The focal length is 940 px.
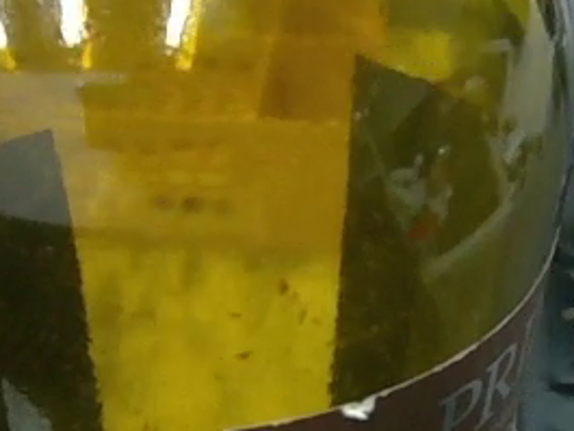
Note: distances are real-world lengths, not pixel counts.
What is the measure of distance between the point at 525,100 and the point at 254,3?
2.3 centimetres

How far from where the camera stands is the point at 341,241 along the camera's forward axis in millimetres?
64

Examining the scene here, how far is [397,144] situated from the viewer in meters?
0.065

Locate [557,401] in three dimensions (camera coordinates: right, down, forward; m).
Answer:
(0.114, 0.079, 0.394)

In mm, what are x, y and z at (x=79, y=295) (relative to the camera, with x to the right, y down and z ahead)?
(-14, 5, 63)

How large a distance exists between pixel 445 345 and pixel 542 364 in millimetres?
354

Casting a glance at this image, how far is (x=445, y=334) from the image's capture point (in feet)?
0.229

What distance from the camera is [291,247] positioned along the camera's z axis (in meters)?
0.063

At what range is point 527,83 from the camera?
0.072 m

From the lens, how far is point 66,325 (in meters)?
0.063

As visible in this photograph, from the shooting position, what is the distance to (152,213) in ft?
0.200

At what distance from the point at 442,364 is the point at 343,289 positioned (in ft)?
0.038

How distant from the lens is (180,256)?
0.203 ft

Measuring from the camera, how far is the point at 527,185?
0.242 ft

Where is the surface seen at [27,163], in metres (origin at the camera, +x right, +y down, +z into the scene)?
(-0.017, -0.003, 0.061)

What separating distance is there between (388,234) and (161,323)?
0.017m
